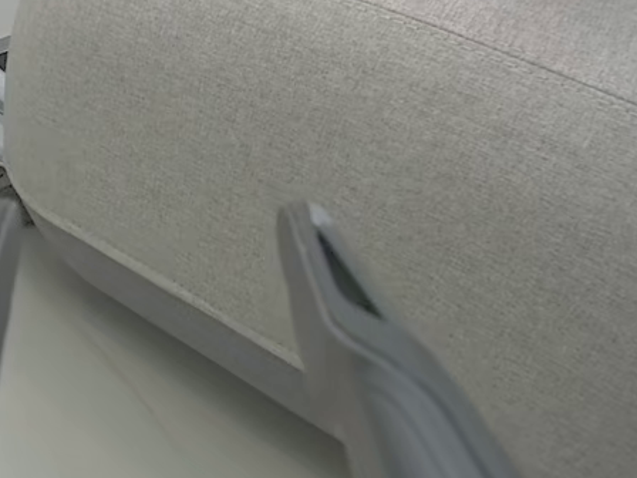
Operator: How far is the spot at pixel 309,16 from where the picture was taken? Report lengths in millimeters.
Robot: 349 mm
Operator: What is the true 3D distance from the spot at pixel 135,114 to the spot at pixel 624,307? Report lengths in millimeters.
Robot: 265 mm
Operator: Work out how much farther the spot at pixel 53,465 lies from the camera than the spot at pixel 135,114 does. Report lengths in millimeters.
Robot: 73 mm
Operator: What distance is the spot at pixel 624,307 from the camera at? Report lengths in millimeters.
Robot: 339 mm
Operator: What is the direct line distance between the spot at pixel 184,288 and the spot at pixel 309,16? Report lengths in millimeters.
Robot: 197 mm
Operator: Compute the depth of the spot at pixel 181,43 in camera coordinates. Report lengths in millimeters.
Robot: 368 mm
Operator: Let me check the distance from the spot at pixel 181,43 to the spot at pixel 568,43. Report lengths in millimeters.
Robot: 189 mm
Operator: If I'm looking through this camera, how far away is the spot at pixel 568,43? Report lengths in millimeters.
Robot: 336 mm
